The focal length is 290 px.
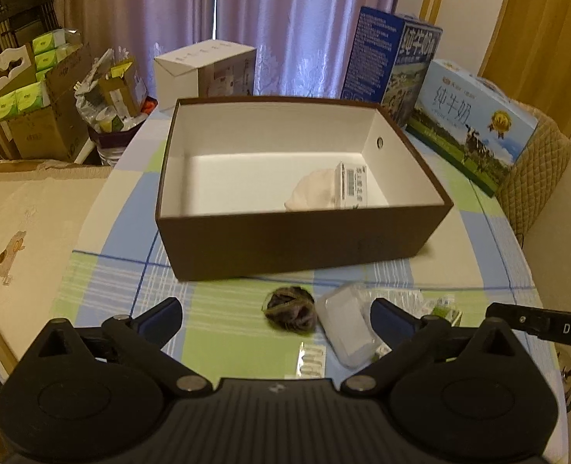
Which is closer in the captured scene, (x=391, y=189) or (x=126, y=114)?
(x=391, y=189)

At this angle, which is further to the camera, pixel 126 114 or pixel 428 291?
pixel 126 114

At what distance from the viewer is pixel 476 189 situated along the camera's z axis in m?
0.542

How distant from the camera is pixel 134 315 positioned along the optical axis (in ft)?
0.977

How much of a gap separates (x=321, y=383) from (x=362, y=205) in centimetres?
34.0

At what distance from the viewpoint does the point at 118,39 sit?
110.4 centimetres

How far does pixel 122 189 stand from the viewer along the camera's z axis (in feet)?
1.353

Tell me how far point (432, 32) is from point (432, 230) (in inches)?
17.19

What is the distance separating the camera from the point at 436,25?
0.681m

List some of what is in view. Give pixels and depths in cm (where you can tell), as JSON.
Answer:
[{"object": "clear plastic packet", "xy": [347, 329]}, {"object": "foil blister strip", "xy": [312, 362], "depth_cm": 25.5}, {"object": "dark hair tie", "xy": [290, 310]}, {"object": "brown box", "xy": [304, 232], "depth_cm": 29.8}, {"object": "white box", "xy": [207, 73], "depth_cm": 46.0}, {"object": "small white barcoded carton", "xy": [352, 186], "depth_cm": 38.2}]

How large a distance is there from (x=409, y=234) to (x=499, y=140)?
0.363 metres

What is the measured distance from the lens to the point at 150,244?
36.1cm

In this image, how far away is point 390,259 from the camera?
39.1cm

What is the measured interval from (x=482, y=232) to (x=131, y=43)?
1703 mm

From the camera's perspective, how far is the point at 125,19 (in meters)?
1.025

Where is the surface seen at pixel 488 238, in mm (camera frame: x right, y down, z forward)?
(389, 13, 455)

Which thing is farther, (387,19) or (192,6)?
(192,6)

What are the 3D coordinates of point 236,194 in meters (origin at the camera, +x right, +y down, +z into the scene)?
(-0.074, -0.058, 0.434)
